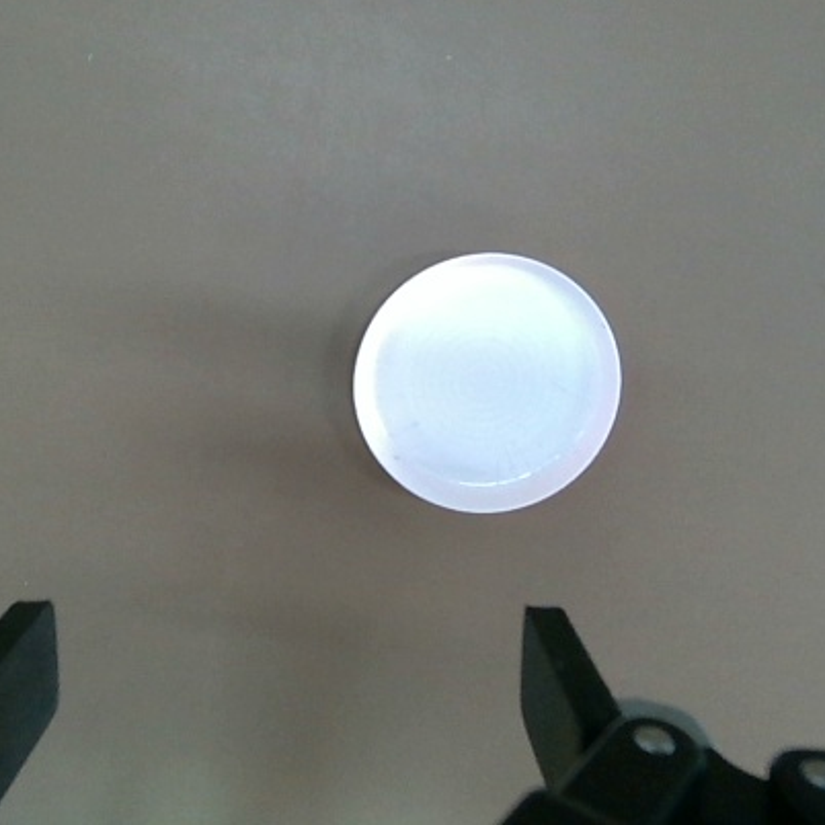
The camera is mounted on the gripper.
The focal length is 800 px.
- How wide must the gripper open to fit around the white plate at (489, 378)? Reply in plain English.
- The estimated width of the white plate at (489, 378) is 185 millimetres.
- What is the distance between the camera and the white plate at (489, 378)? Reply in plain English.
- In this image, the depth of the white plate at (489, 378) is roughly 564 millimetres.
